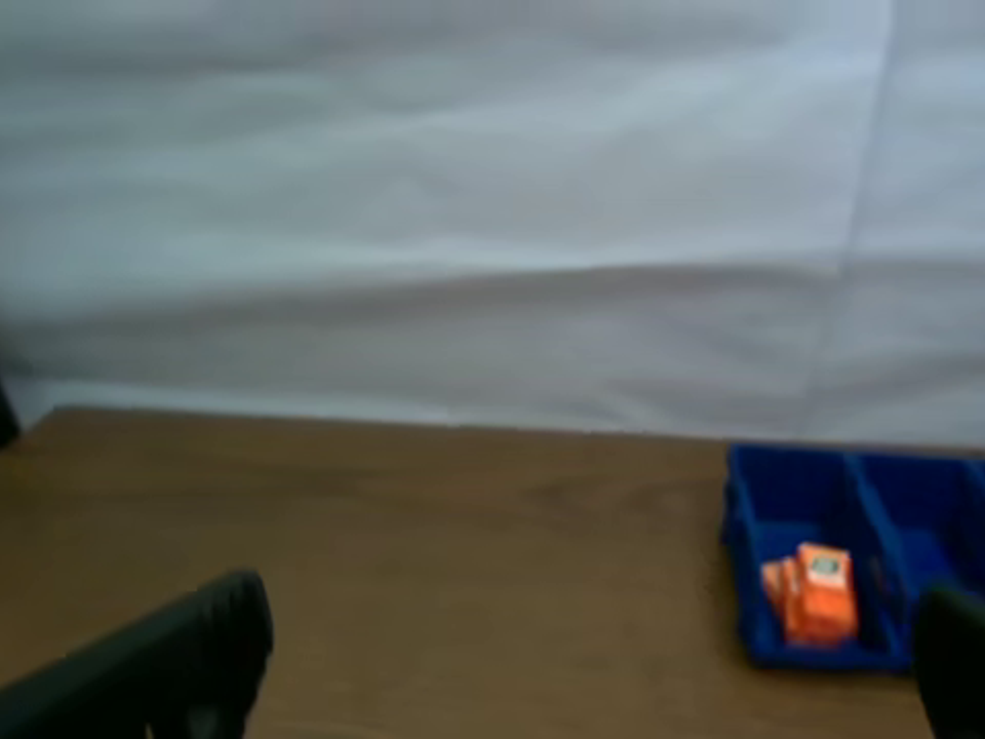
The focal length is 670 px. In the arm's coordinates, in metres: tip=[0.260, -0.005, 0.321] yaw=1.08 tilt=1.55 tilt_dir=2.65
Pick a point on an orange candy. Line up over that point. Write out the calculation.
Orange candy: pixel (817, 596)
Spot straight below the gripper: below the image
Error right in the image ~ 0.165 m
Error up in the image ~ 0.274 m
Image right, in the arm's axes = (cos(yaw), sin(yaw)) = (cos(1.08), sin(1.08)) = (0.471, 0.882)
Image up, in the arm's axes = (-sin(yaw), cos(yaw)) = (-0.882, 0.471)
Move = error right * image right + error up * image up = 0.165 * (0.471, 0.882) + 0.274 * (-0.882, 0.471) = (-0.164, 0.275) m
Target = tip + move = (0.260, -0.005) + (-0.164, 0.275) = (0.096, 0.270) m
Distance to move = sqrt((-0.164)**2 + 0.275**2) = 0.320 m
Lined up to begin with (within 0.02 m)? 0.320 >= 0.02, so no
